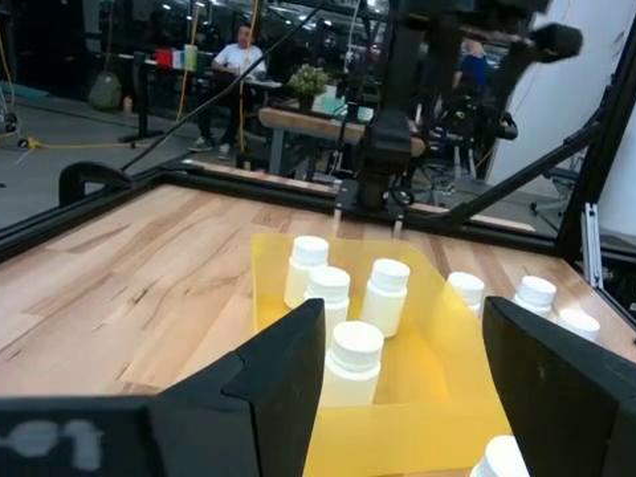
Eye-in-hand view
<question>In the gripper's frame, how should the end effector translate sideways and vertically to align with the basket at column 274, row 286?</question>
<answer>Left: 4.4 inches; down: 5.7 inches.</answer>
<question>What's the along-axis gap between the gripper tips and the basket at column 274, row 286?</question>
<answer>12.5 inches.</answer>
